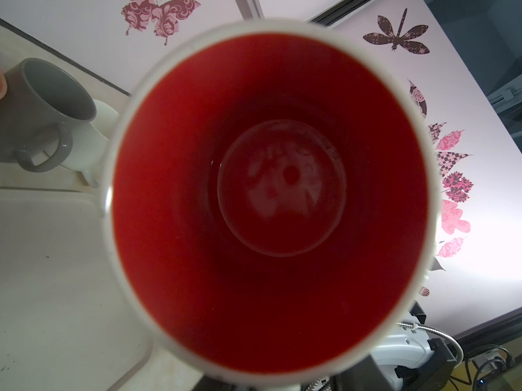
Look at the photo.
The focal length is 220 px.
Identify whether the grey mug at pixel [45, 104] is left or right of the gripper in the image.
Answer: Left.
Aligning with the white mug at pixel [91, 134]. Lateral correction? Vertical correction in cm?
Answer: Left 30.4 cm; up 0.4 cm.
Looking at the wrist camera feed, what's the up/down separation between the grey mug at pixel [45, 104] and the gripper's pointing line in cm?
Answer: Up 5.4 cm.
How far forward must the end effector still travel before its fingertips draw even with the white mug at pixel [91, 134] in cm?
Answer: 28.0 cm.
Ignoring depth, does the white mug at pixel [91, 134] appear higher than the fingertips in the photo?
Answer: Yes.
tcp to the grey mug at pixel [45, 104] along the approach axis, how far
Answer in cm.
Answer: 21.0 cm.
